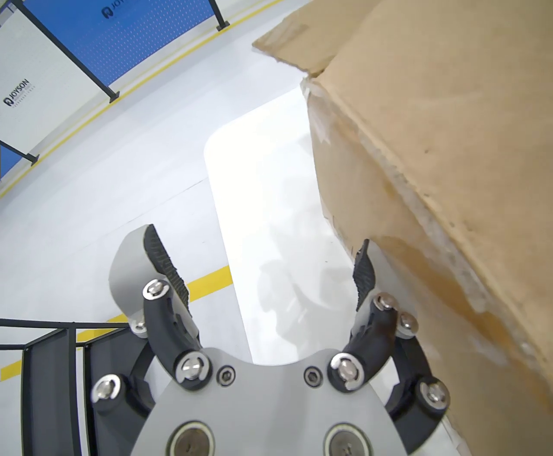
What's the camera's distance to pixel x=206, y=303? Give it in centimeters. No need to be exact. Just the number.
98
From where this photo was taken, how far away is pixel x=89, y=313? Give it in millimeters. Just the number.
1155
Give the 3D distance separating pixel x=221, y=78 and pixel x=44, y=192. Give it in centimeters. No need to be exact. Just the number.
207
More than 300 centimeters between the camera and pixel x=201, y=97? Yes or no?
No.
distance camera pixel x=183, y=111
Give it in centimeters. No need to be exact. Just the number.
163
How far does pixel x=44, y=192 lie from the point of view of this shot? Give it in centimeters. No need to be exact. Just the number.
192
